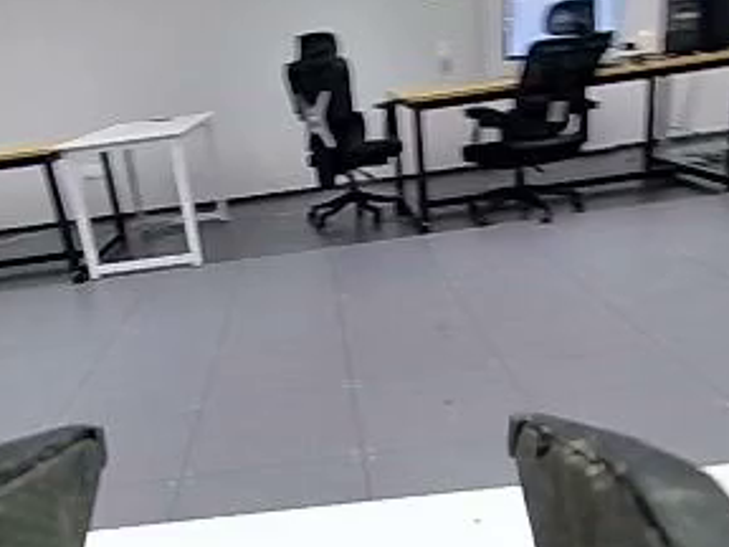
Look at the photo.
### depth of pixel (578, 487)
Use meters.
0.079m

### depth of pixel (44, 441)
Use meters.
0.085m

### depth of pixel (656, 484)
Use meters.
0.072m

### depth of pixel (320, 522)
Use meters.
0.384m

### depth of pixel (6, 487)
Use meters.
0.072m

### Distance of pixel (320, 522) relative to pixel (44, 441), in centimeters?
31.9cm

